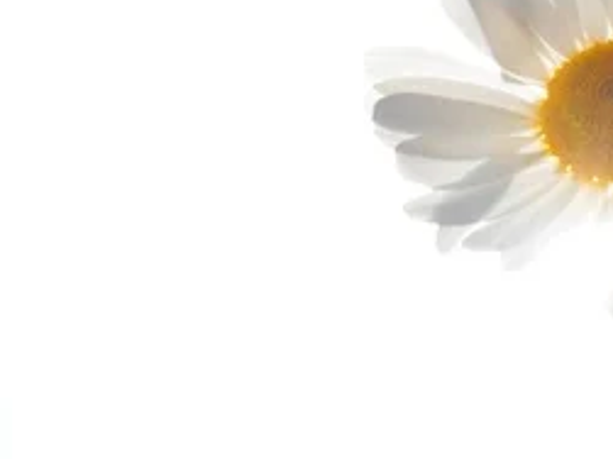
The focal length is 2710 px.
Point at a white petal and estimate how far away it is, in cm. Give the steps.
Pixel: (445, 118)
Edges: (372, 111), (528, 128)
Size in pixels = √((528 − 372)² + (128 − 111)²) = 157 px
Actual size ≈ 1.5 cm
Distance = focal length × actual size ÷ size in pixels = 2710 × 1.5 ÷ 157 = 25.9 cm
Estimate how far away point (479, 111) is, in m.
0.270
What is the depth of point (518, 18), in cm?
27.0
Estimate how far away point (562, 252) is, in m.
0.271
